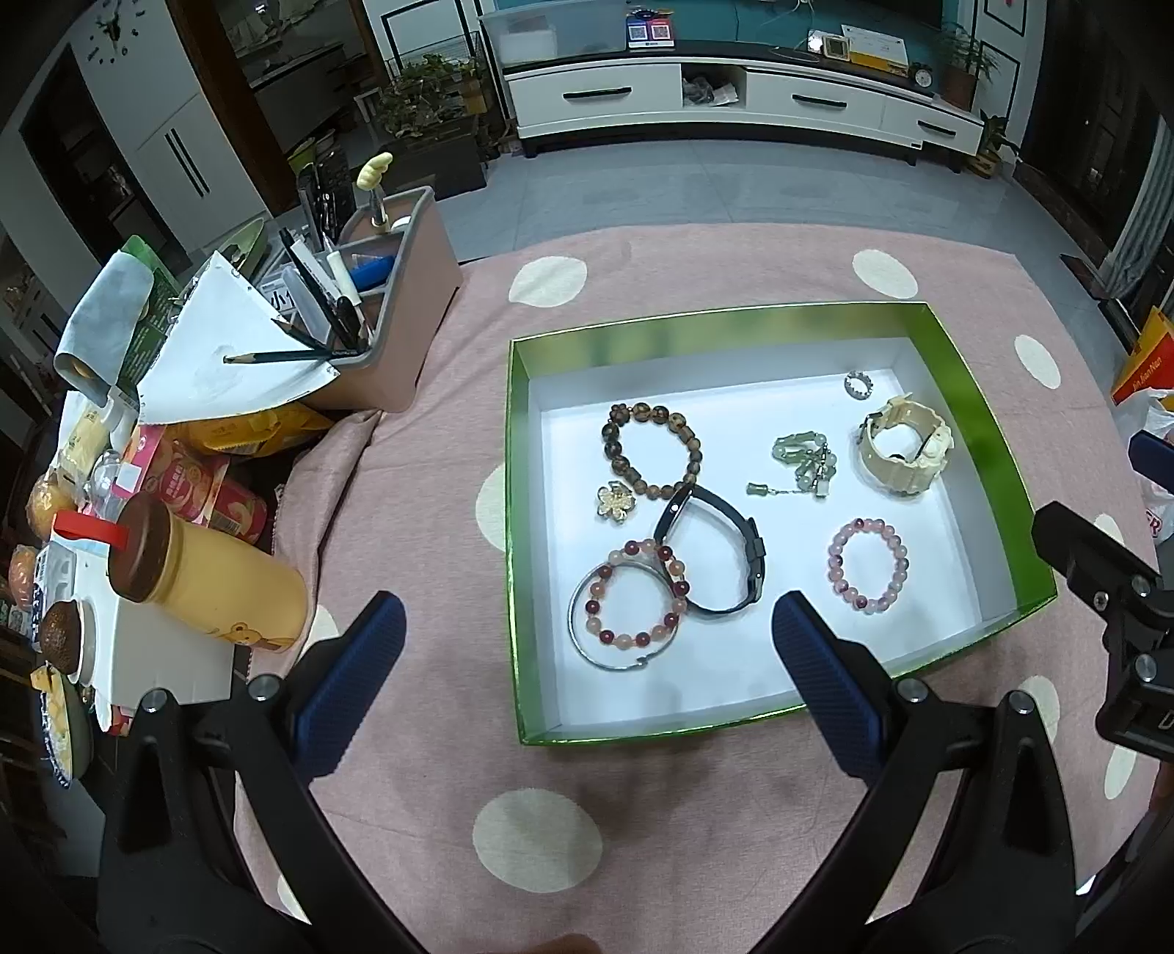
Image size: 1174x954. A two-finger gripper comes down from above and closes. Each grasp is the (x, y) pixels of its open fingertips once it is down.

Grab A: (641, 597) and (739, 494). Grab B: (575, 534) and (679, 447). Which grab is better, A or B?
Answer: A

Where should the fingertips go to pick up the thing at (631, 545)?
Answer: [[618, 536], [759, 616]]

